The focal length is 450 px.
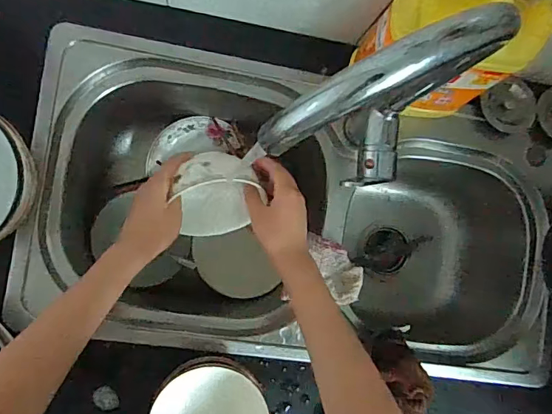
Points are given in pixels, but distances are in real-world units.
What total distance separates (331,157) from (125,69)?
0.29m

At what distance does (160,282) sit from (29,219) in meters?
0.21

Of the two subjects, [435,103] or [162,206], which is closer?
[162,206]

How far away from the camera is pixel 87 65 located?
1.852ft

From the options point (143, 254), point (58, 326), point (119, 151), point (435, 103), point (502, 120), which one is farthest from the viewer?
point (119, 151)

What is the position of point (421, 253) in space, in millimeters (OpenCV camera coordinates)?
(253, 82, 802)

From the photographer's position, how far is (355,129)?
59.9 cm

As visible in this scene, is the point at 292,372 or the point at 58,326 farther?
the point at 292,372

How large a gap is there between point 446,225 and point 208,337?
449 millimetres

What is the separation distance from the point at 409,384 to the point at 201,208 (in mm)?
340

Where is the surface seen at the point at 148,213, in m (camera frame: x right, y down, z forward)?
(-0.141, 0.007, 0.489)

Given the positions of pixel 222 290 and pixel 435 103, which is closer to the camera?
pixel 435 103

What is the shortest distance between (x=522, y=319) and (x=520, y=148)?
24.4 cm

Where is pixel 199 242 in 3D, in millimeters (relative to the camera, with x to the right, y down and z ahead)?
(-121, 56, 696)

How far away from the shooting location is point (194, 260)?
69.2 cm

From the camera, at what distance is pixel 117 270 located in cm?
44.9

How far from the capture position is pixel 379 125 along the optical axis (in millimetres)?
532

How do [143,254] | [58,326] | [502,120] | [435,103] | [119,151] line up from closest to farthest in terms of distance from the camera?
[58,326] → [143,254] → [435,103] → [502,120] → [119,151]

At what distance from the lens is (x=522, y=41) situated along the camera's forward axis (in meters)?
0.45

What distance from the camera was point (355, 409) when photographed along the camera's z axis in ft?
1.36

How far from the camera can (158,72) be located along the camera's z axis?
0.60 meters

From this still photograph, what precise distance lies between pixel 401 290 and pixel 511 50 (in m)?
0.46

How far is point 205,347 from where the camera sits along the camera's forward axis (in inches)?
22.23
